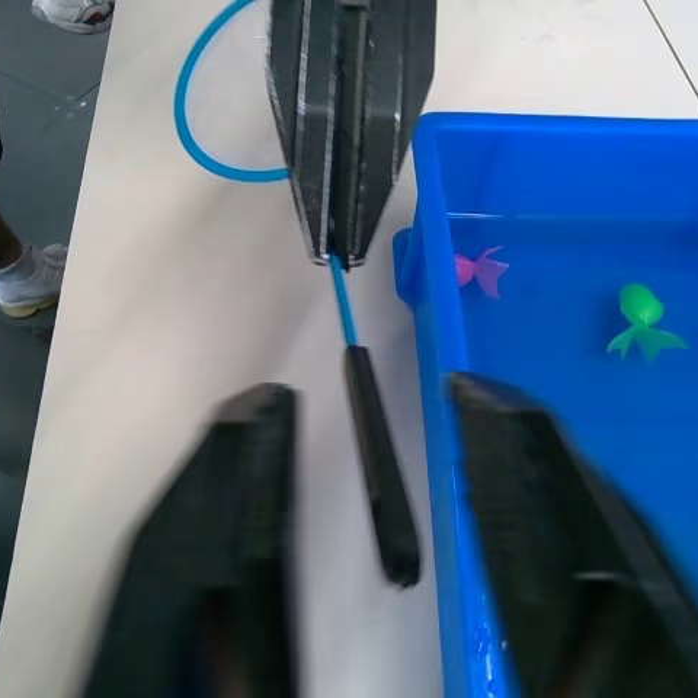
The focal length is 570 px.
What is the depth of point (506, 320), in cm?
27.4
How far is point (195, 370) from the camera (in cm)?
28.2
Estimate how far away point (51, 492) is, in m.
0.253
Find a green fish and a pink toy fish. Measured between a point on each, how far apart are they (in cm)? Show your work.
Green fish: at (643, 309), depth ≈ 26.6 cm
Pink toy fish: at (487, 269), depth ≈ 28.0 cm
Gap in the image plane ≈ 7.3 cm
Depth gap = 28.0 − 26.6 = 1.4 cm
Straight-line distance = √(gap in the image plane² + depth gap²) = √(7.3² + 1.4²) = 7.4 cm
